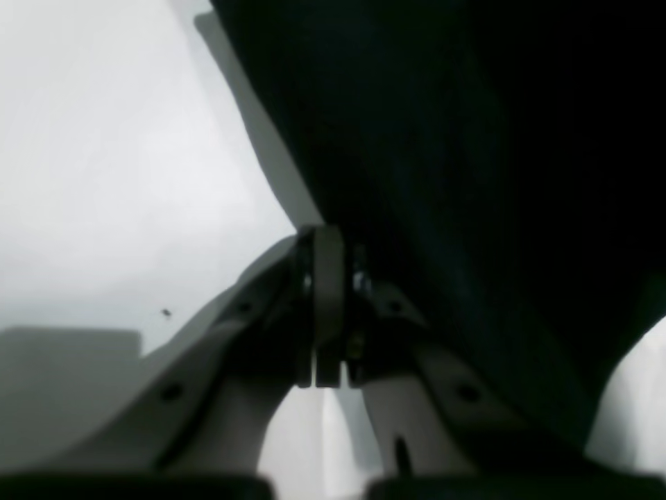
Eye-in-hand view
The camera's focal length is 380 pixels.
What's the camera's distance to the surface at [20, 192]? Reply in plain English.
=> The surface at [20, 192] lies at roughly 8.2 cm from the camera.
In this picture, how far from the camera is the surface at [182, 67]? Reply in plain English.
=> Seen from the camera, the surface at [182, 67] lies at a depth of 9.2 cm.
What's the depth to the surface at [146, 121]? Reply in plain English.
=> The camera is separated from the surface at [146, 121] by 9.0 cm.
Camera-to-surface at [141, 240] range? Reply in plain English.
=> The estimated depth of the surface at [141, 240] from the camera is 9.1 cm.
